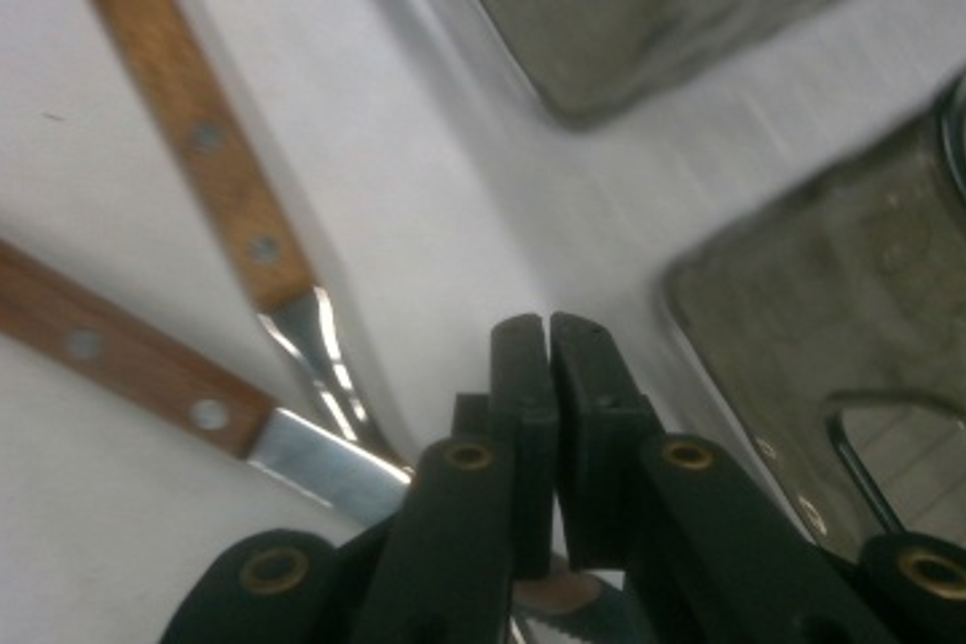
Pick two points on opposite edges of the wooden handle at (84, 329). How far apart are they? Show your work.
Real span ≈ 1.4 cm
Edge pixels: (65, 364), (101, 301)
Apparent span = √((101 − 65)² + (364 − 301)²) = 73 px
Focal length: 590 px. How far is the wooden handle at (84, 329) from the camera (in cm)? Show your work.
Distance from the camera = focal length × real span ÷ apparent span = 590 × 1.4 ÷ 73 = 11.3 cm
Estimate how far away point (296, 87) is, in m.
0.135
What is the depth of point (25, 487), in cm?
11.6
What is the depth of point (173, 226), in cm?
12.7
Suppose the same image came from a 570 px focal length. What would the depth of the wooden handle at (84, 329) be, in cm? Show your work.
Distance from the camera = focal length × real span ÷ apparent span = 570 × 1.4 ÷ 73 = 10.9 cm
